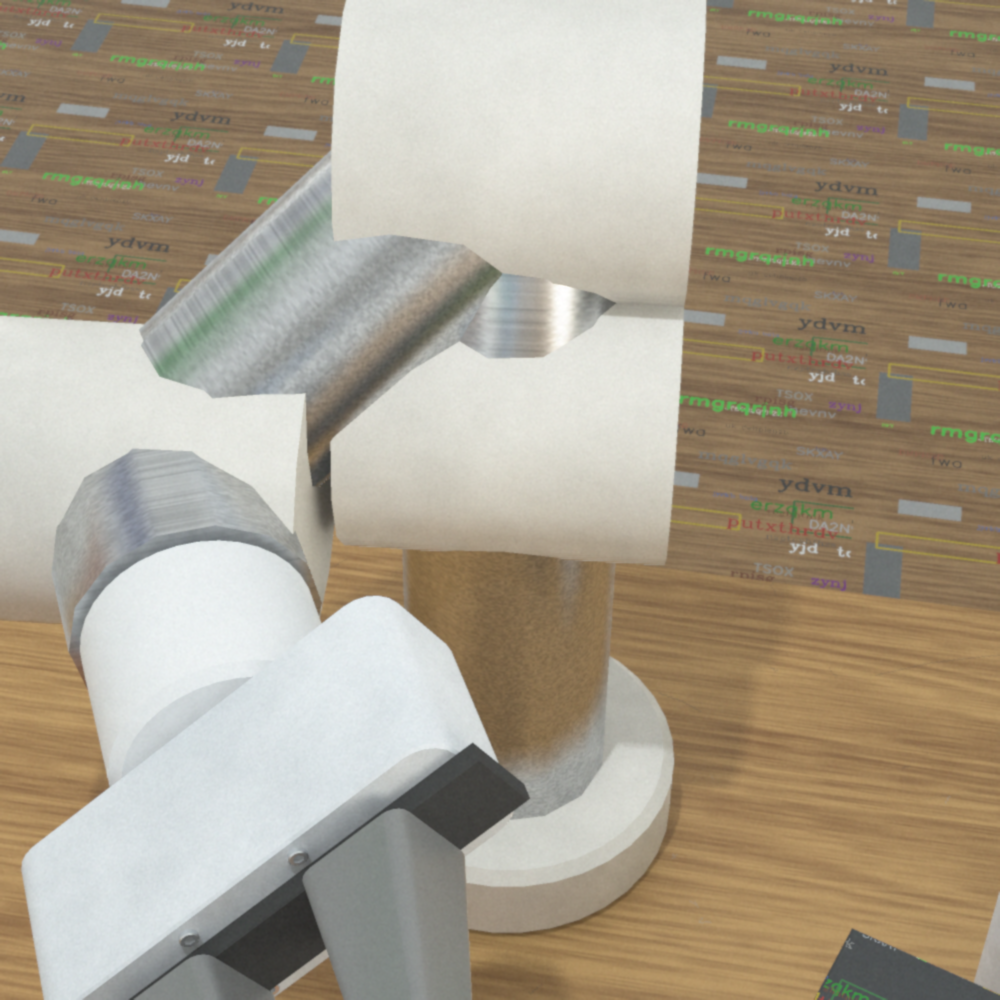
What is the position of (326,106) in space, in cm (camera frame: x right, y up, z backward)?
(-18.4, 41.7, -226.5)

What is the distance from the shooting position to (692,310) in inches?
79.55

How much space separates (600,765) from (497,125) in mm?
272

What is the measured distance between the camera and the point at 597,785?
30.03 inches

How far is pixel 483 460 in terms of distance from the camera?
2.045ft

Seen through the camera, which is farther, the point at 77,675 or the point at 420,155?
the point at 77,675

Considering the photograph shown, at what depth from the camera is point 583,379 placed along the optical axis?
0.618m

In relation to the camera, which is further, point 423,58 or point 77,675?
point 77,675

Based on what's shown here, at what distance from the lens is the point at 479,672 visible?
27.57 inches

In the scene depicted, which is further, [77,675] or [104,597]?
[77,675]

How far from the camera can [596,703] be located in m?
0.735

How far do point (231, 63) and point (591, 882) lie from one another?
172.2 cm

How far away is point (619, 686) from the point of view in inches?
31.37

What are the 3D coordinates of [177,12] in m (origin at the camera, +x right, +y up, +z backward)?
(-0.362, 0.547, -2.400)

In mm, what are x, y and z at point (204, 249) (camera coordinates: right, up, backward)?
(-288, 244, -2083)

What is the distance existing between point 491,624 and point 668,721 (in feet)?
0.556

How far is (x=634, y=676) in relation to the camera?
80.3 cm

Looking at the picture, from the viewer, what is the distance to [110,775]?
550mm

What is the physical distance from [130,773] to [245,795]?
0.044m

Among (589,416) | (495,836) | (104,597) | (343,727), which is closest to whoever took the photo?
(343,727)

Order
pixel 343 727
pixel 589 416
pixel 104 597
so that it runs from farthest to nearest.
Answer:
1. pixel 589 416
2. pixel 104 597
3. pixel 343 727

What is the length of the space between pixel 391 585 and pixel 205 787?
14.10 inches

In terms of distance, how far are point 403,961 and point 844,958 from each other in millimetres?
134
